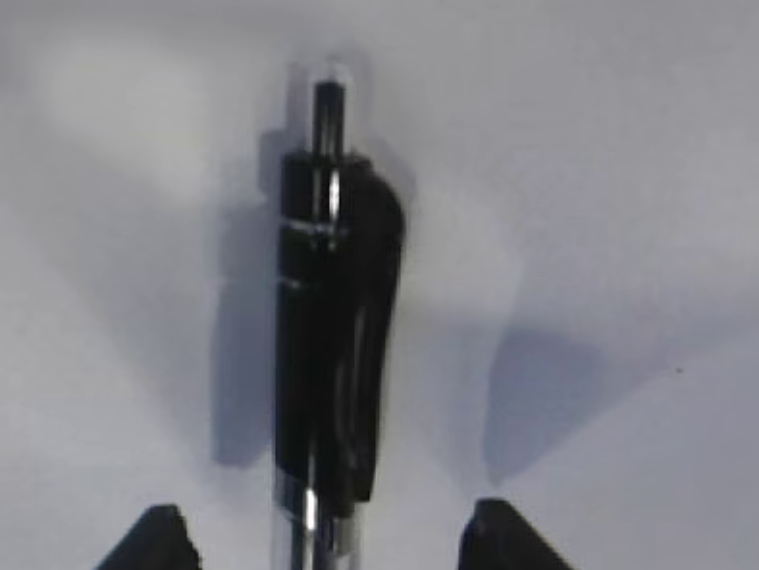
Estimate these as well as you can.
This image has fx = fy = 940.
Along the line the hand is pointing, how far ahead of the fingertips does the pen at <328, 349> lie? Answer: Measured along the approach axis, the fingertips are short of the pen at <328, 349> by 10 millimeters.
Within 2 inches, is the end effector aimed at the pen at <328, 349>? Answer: yes
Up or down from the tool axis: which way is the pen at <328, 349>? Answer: For pointing at the pen at <328, 349>, the required vertical shift in the gripper's frame is up.
